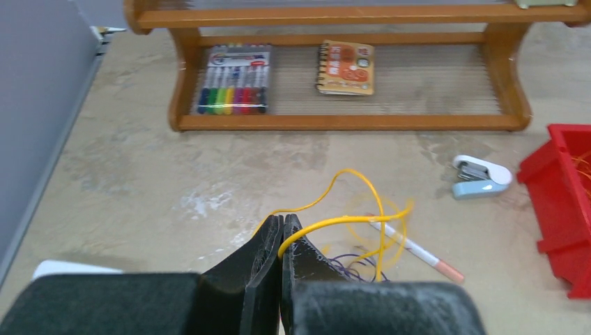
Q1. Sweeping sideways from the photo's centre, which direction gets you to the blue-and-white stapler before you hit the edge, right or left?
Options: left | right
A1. right

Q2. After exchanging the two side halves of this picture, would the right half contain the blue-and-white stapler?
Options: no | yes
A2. no

